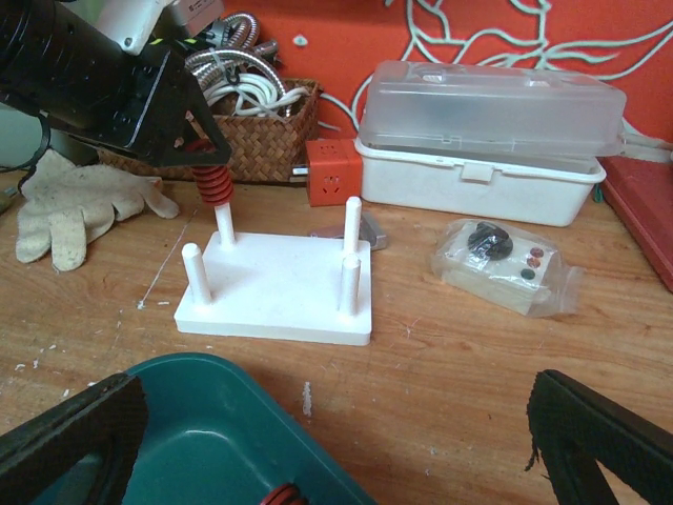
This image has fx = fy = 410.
[INFO] measured fingertip distance to the wicker basket near x=267, y=144: 0.412 m
[INFO] the large red spring near x=213, y=179 forward distance from tips along the tool axis: 0.253 m
[INFO] the large red spring near x=213, y=179 horizontal side vs hand: left
